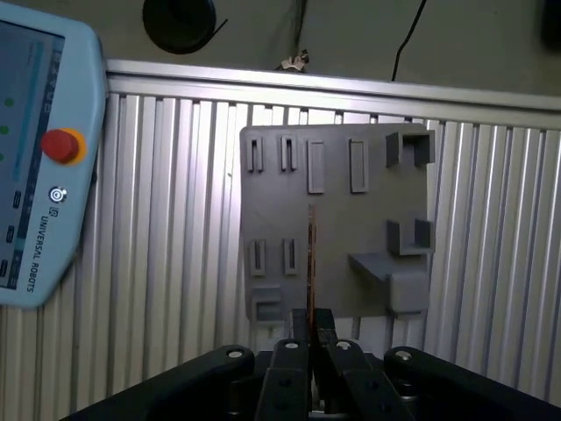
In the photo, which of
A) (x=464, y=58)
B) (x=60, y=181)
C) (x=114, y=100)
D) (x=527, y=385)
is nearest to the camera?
(x=60, y=181)

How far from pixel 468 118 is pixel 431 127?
0.147ft

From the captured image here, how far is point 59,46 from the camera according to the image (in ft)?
1.108

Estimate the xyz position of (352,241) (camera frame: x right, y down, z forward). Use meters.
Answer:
(0.080, 0.030, 0.386)

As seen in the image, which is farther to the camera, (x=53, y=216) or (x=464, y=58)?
(x=464, y=58)

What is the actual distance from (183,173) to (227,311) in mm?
163

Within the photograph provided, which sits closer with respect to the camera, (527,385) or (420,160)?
(420,160)

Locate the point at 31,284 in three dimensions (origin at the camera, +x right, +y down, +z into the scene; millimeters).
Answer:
(-254, 72, 349)

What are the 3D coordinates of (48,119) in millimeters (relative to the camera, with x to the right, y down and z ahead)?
(-233, -95, 344)

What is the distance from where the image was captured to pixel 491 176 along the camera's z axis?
15.61 inches

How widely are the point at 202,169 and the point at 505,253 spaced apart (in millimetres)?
361

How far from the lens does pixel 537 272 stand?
0.403m

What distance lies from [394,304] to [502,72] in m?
1.299

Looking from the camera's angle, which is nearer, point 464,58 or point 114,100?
point 114,100

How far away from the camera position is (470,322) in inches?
15.91

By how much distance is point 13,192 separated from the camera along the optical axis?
348mm

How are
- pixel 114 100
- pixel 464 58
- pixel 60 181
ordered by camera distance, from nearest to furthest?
pixel 60 181
pixel 114 100
pixel 464 58

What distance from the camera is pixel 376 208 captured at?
0.385m

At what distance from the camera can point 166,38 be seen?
1.114 meters

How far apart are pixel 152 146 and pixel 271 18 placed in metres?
0.970

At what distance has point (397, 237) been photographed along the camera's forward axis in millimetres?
362

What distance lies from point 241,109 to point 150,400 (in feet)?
1.104

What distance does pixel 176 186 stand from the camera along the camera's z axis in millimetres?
382
